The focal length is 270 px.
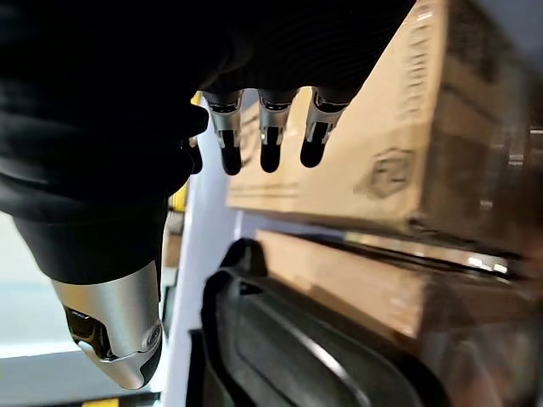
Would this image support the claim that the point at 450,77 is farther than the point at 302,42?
Yes

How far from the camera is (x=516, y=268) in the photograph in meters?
0.185

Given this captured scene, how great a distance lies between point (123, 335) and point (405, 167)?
16.7 centimetres

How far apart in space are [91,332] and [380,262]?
0.176 m

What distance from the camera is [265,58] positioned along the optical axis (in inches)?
2.90

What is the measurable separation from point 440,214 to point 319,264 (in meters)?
0.106

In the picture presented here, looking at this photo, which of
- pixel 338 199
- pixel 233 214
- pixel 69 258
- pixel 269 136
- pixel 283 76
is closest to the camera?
pixel 69 258

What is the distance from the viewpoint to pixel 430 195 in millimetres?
157

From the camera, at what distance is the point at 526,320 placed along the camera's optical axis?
18.4 centimetres

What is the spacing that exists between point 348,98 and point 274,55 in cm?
5.1

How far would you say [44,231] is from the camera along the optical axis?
0.057m

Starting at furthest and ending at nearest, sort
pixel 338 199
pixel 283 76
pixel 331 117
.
pixel 338 199 → pixel 331 117 → pixel 283 76

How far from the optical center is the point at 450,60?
15.5 centimetres

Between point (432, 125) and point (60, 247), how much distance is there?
0.183 m

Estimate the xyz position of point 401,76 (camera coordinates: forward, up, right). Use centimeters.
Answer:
(16.9, 8.8, 9.0)

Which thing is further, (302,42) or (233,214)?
(233,214)

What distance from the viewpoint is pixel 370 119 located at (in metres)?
0.186

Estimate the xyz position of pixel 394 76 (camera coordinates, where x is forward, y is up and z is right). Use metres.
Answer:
(0.173, 0.091, 0.088)

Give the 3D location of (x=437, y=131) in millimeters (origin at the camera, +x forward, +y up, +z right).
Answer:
(156, 50, 104)

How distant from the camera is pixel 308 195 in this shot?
0.236m

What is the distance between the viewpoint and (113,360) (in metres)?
0.088

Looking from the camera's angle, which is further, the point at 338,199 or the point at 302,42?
the point at 338,199
